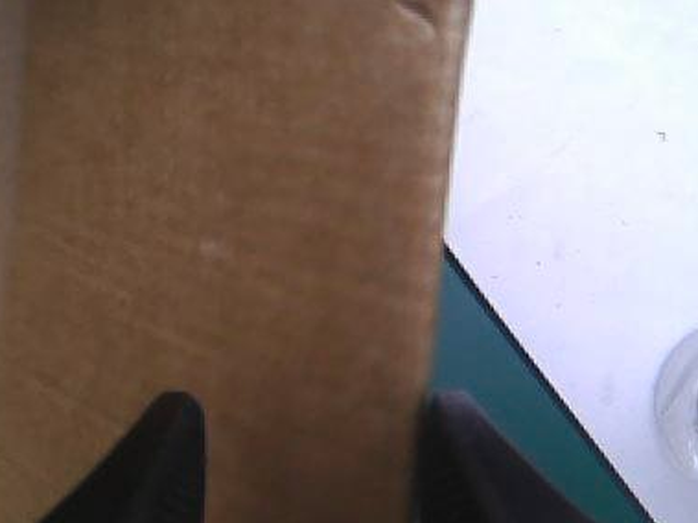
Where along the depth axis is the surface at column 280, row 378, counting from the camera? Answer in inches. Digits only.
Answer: 5.2
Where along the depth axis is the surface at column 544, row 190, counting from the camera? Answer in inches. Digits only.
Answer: 12.8
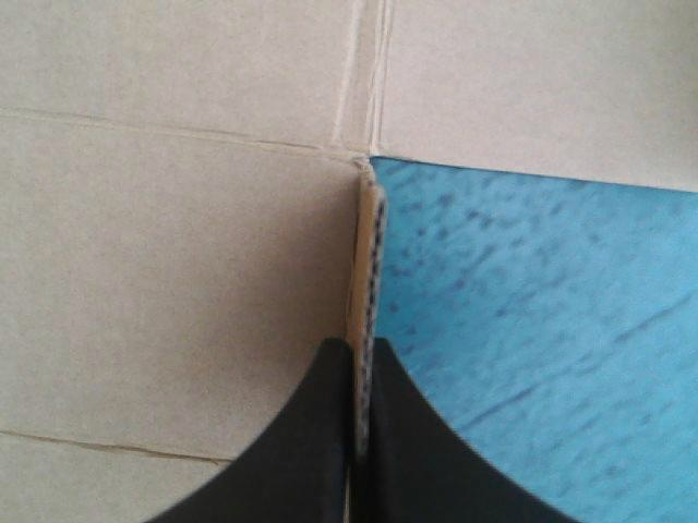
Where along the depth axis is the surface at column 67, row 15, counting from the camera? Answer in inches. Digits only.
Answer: 6.3
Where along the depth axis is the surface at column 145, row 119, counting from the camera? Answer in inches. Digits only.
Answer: 6.4
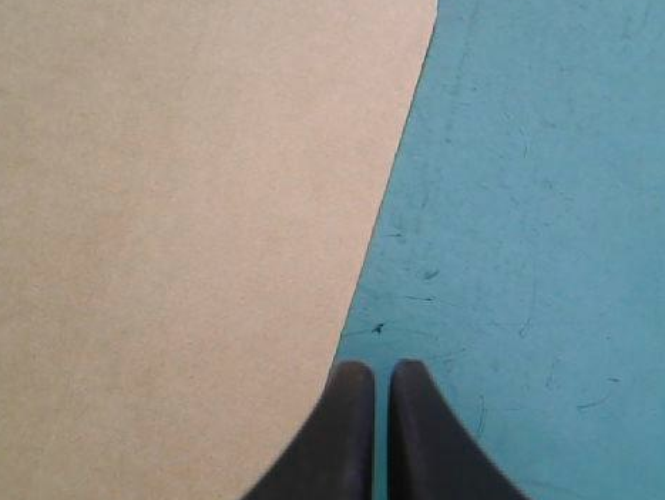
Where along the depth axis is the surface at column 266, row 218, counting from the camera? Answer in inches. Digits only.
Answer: 12.2
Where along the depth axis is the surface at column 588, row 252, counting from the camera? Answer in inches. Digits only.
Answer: 12.0
